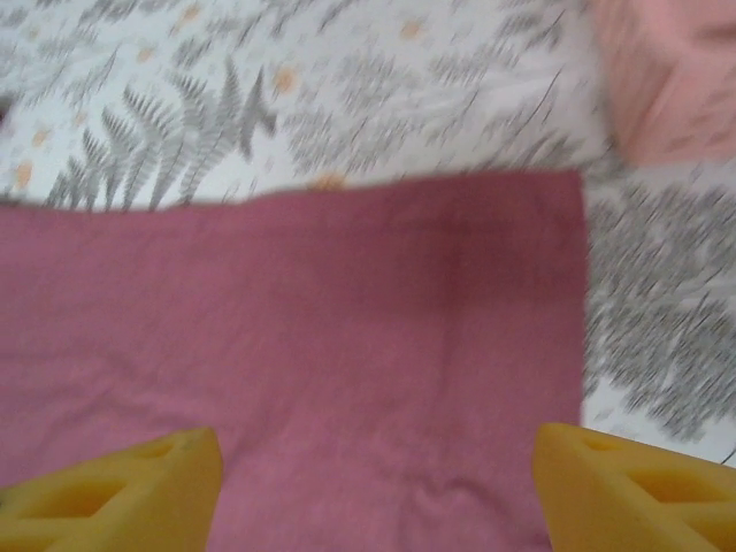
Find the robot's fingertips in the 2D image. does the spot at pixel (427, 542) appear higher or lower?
lower
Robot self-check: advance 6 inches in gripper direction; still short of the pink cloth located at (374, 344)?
nope
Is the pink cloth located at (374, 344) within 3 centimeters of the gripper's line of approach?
nope
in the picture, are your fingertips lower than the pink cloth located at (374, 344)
yep
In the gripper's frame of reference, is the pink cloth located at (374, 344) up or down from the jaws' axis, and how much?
1.8 inches down
